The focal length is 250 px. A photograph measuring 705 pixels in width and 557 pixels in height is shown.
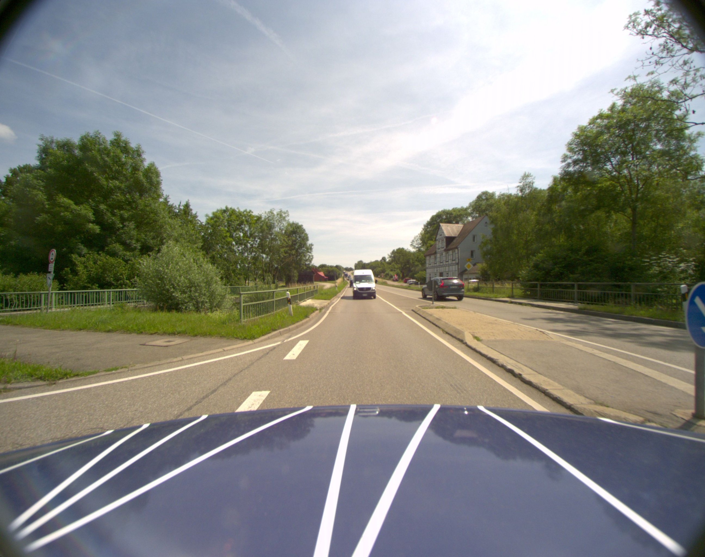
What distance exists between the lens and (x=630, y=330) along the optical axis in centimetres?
749

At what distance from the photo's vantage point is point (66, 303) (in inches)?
665

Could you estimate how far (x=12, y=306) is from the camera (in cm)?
1370

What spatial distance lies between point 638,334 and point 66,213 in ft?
101

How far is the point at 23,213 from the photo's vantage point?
18659 millimetres

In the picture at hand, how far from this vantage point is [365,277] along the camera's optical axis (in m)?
23.7

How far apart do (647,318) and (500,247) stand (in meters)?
23.6

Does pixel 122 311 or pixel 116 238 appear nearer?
pixel 122 311

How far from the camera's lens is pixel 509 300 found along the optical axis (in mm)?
15825

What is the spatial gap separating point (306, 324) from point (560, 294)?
1301 cm

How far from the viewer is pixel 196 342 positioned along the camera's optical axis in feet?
21.6

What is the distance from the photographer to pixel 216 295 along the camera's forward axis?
12369 millimetres

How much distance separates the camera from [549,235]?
25613mm

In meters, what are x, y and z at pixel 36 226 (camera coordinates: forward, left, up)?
(19.08, 24.49, 4.24)

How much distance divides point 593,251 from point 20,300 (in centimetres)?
3358

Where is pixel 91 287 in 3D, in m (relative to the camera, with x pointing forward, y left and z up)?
(16.79, 17.79, -0.42)

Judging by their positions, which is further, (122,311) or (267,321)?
(122,311)

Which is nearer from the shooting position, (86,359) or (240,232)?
(86,359)

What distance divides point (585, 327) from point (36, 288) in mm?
26430

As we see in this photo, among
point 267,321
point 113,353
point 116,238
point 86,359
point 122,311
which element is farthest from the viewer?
point 116,238

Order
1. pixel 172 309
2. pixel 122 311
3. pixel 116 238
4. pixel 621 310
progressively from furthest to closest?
pixel 116 238, pixel 172 309, pixel 122 311, pixel 621 310

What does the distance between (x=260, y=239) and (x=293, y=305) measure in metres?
25.1

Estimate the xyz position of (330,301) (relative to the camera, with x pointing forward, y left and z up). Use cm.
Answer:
(1830, 173, -147)
